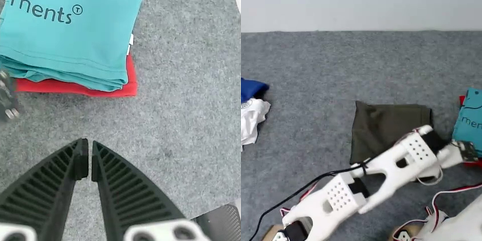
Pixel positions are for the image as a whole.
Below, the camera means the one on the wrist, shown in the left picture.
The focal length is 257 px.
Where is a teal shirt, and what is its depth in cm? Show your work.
Location: (72, 19)
Opposite edges: (0, 13), (131, 32)
Apparent size = sqrt((131 - 0)^2 + (32 - 13)^2) = 132 px
Real size: about 14.5 cm
Distance from the camera = focal length * real size / apparent size = 257 * 14.5 / 132 = 28.2 cm
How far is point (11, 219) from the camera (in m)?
0.08
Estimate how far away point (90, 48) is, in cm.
28.3
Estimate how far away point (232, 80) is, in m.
0.43
